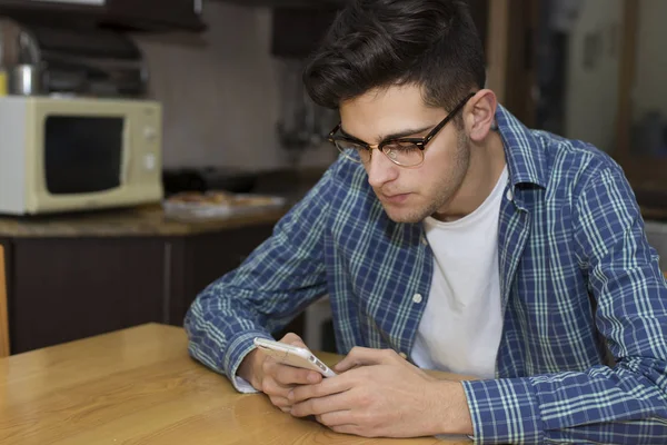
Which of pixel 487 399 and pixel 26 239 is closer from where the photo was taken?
pixel 487 399

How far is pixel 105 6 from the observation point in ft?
9.59

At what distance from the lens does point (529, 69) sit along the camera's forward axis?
3.94 metres

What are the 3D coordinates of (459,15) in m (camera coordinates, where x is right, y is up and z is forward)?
(0.20, 0.33, 1.48)

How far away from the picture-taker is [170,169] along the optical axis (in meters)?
3.55

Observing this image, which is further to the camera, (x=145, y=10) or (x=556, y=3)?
(x=556, y=3)

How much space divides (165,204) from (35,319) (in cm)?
65

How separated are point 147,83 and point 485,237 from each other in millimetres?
1913

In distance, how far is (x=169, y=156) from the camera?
12.0 feet

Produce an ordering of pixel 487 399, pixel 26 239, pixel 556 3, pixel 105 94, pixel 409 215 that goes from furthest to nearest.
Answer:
pixel 556 3, pixel 105 94, pixel 26 239, pixel 409 215, pixel 487 399

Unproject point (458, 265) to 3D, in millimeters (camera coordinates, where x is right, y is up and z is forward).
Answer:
(215, -74, 1586)

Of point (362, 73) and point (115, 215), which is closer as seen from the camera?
point (362, 73)

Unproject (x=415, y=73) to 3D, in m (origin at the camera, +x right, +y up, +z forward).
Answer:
(0.12, 0.22, 1.38)

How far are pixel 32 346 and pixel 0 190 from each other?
450 millimetres

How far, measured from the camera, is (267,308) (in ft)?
5.59

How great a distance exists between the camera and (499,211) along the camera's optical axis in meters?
1.55

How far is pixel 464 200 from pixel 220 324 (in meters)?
0.46

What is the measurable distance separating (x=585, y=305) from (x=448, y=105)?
410 millimetres

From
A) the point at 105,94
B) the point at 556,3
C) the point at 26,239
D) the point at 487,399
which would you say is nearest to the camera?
the point at 487,399

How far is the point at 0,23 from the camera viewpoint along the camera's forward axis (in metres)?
2.88

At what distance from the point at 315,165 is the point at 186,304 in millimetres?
1775

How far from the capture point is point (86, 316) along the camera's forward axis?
263cm

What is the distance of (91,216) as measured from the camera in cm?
283
